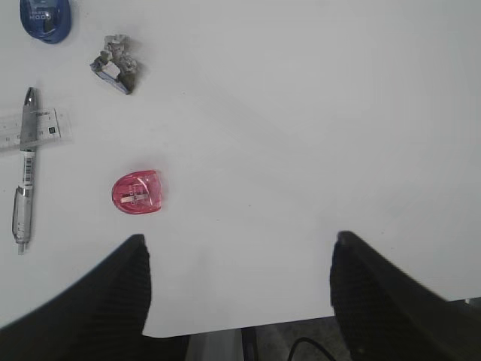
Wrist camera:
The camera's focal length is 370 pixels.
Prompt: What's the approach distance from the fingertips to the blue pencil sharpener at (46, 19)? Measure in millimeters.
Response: Around 235 millimeters forward.

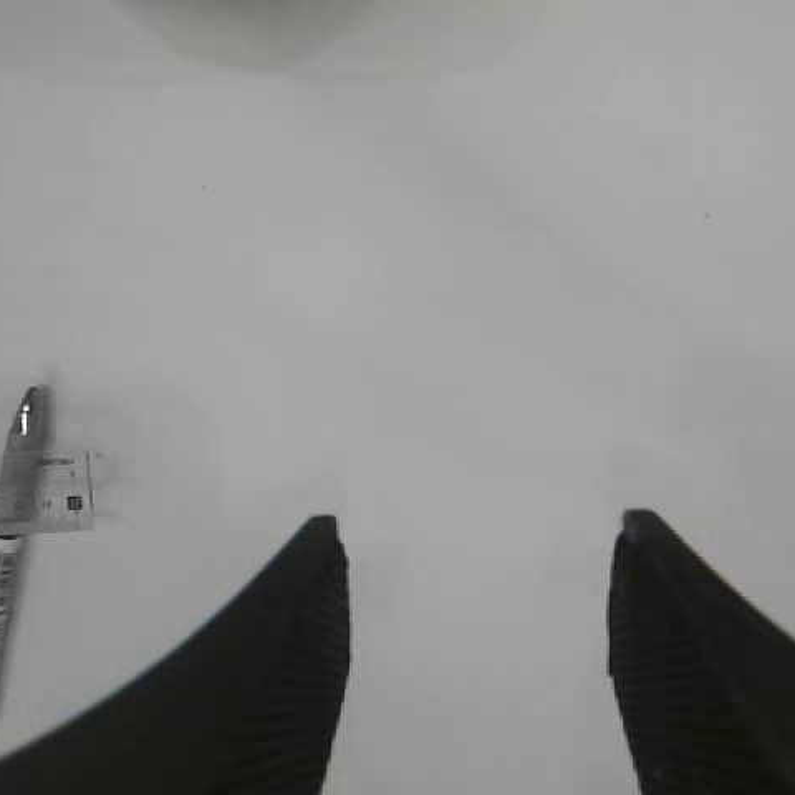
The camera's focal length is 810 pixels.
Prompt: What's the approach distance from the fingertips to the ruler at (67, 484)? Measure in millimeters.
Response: Around 155 millimeters forward.

